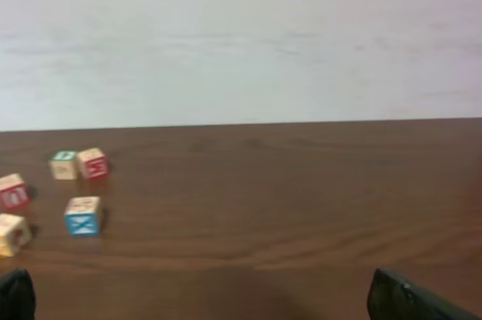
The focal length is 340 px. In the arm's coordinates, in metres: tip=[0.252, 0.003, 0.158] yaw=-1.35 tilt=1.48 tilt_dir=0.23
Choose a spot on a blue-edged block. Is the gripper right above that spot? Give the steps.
Blue-edged block: pixel (83, 219)
Where the gripper would land: below the image
Offset right in the image ~ -0.129 m
Offset up in the image ~ 0.221 m
Image right, in the arm's axes = (cos(yaw), sin(yaw)) = (cos(-1.35), sin(-1.35)) = (0.219, -0.976)
Image up, in the arm's axes = (-sin(yaw), cos(yaw)) = (0.976, 0.219)
Move = offset right * image right + offset up * image up = -0.129 * (0.219, -0.976) + 0.221 * (0.976, 0.219) = (0.187, 0.174) m
Target = tip + move = (0.252, 0.003) + (0.187, 0.174) = (0.439, 0.177) m
Length of the move = sqrt(0.187**2 + 0.174**2) = 0.255 m
Lined up (within 0.02 m)? 0.255 >= 0.02, so no
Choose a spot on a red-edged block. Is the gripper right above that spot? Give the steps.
Red-edged block: pixel (11, 191)
Where the gripper would land: below the image
Offset right in the image ~ -0.231 m
Offset up in the image ~ 0.274 m
Image right, in the arm's axes = (cos(yaw), sin(yaw)) = (cos(-1.35), sin(-1.35)) = (0.219, -0.976)
Image up, in the arm's axes = (-sin(yaw), cos(yaw)) = (0.976, 0.219)
Move = offset right * image right + offset up * image up = -0.231 * (0.219, -0.976) + 0.274 * (0.976, 0.219) = (0.217, 0.285) m
Target = tip + move = (0.252, 0.003) + (0.217, 0.285) = (0.469, 0.288) m
Length of the move = sqrt(0.217**2 + 0.285**2) = 0.358 m
Lined up (within 0.02 m)? 0.358 >= 0.02, so no
